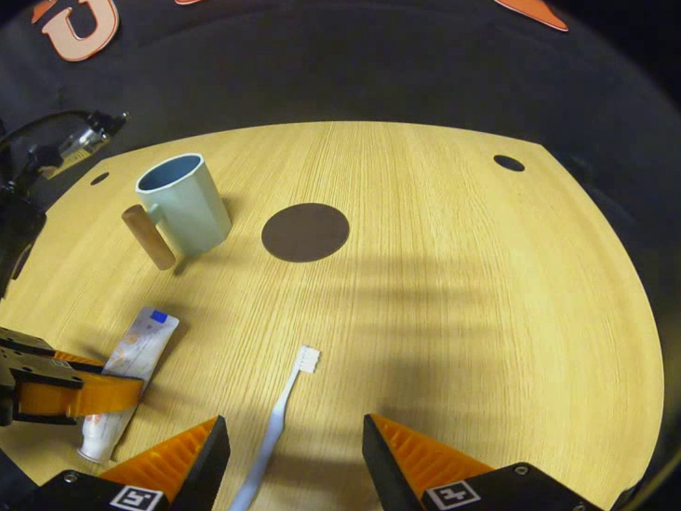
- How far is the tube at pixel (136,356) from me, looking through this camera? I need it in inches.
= 7.4
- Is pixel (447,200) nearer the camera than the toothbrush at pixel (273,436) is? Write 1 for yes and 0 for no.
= 0
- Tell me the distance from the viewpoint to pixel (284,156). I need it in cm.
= 46.2
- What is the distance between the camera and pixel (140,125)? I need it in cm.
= 55.3
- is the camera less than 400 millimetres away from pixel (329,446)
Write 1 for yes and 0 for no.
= 1
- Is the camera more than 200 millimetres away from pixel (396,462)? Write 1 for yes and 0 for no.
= 0
